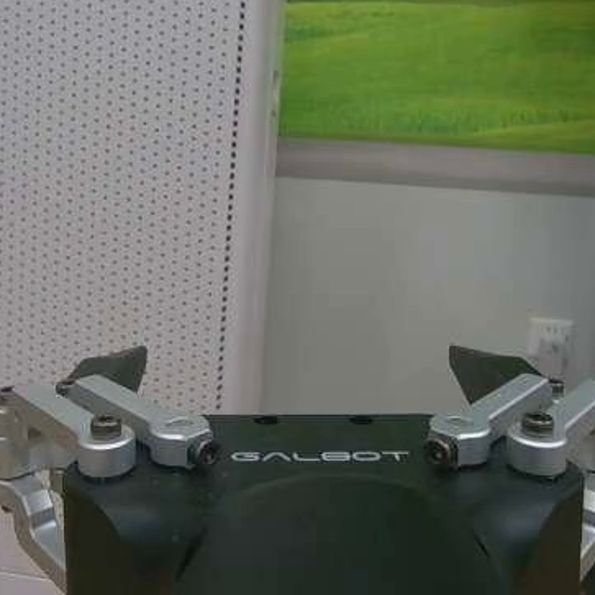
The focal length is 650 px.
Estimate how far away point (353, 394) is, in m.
1.417
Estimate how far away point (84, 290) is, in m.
0.894
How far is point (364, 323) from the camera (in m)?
1.395
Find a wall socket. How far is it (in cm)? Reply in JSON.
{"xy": [549, 345], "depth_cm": 131.8}
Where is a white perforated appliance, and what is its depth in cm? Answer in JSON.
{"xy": [79, 54], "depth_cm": 86.3}
